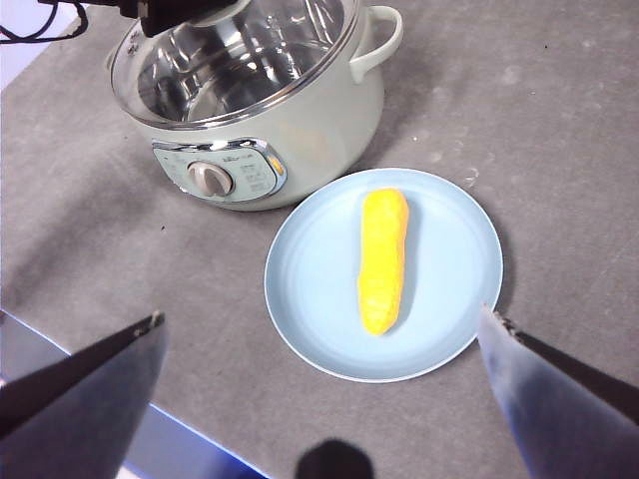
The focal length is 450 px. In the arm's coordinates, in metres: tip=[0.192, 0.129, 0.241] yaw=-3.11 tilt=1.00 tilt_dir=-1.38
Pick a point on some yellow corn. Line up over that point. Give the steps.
Yellow corn: at (384, 215)
Going straight down, the gripper lands at: (399, 460)
Offset right in the image ≈ 0.007 m (as if seen from straight overhead; perspective puts the point's pixel left of the landing spot)
Offset up in the image ≈ 0.182 m
Image right, in the arm's axes = (cos(yaw), sin(yaw)) = (cos(-3.11), sin(-3.11)) = (-1.000, -0.032)
Image up, in the arm's axes = (-sin(yaw), cos(yaw)) = (0.032, -1.000)
Move = offset right · image right + offset up · image up = 0.007 · (-1.000, -0.032) + 0.182 · (0.032, -1.000) = (-0.001, -0.182) m
Target = tip + move = (0.192, 0.129) + (-0.001, -0.182) = (0.191, -0.053) m
Distance to move = √((-0.001)² + (-0.182)²) = 0.182 m
Lined up before moving (within 0.02 m)? 0.182 ≥ 0.02, so no
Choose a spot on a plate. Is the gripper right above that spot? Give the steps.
Plate: at (453, 249)
Going straight down, the gripper lands at: (399, 460)
Offset right in the image ≈ 0.061 m
Offset up in the image ≈ 0.160 m
Image right, in the arm's axes = (cos(yaw), sin(yaw)) = (cos(-3.11), sin(-3.11)) = (-1.000, -0.032)
Image up, in the arm's axes = (-sin(yaw), cos(yaw)) = (0.032, -1.000)
Move = offset right · image right + offset up · image up = 0.061 · (-1.000, -0.032) + 0.160 · (0.032, -1.000) = (-0.056, -0.162) m
Target = tip + move = (0.192, 0.129) + (-0.056, -0.162) = (0.136, -0.033) m
Distance to move = √((-0.056)² + (-0.162)²) = 0.171 m
Lined up (within 0.02 m)? 0.171 ≥ 0.02, so no
